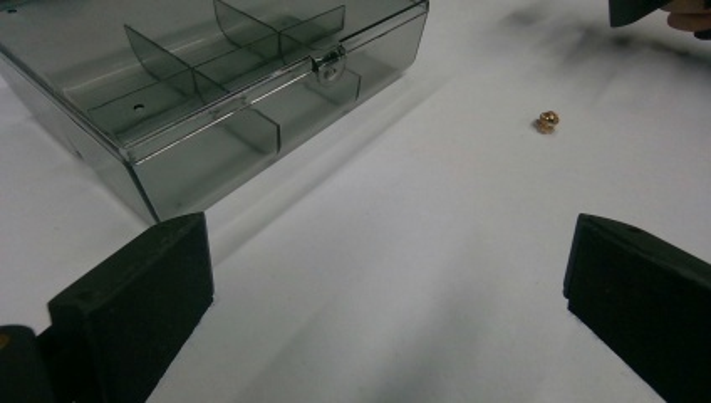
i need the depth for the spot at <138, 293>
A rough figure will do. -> roughly 6 cm
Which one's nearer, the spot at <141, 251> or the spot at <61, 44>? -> the spot at <141, 251>
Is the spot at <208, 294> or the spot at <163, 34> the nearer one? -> the spot at <208, 294>
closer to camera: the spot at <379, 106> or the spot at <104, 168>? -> the spot at <104, 168>
